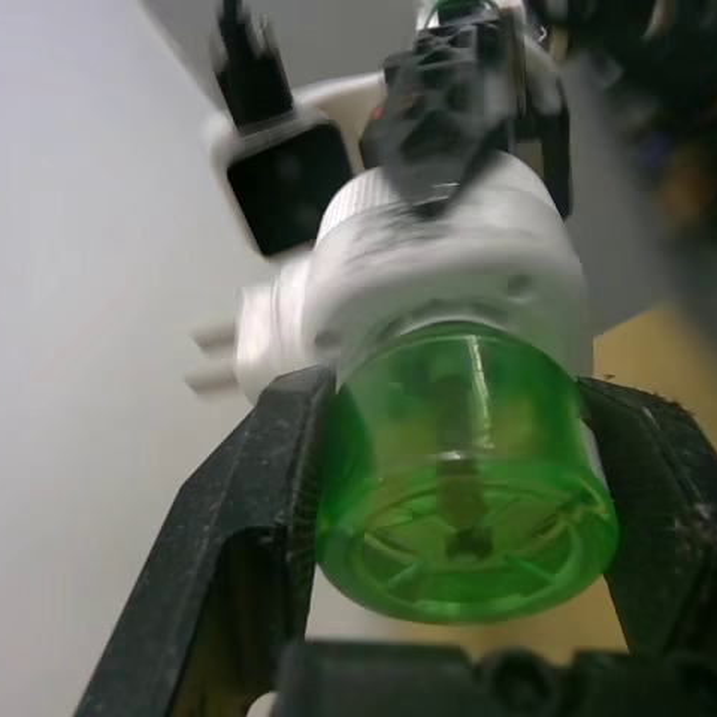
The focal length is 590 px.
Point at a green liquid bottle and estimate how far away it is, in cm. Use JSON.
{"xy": [466, 511], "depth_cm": 7.7}
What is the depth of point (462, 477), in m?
0.07
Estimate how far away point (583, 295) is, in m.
0.10
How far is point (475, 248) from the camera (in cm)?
9.4
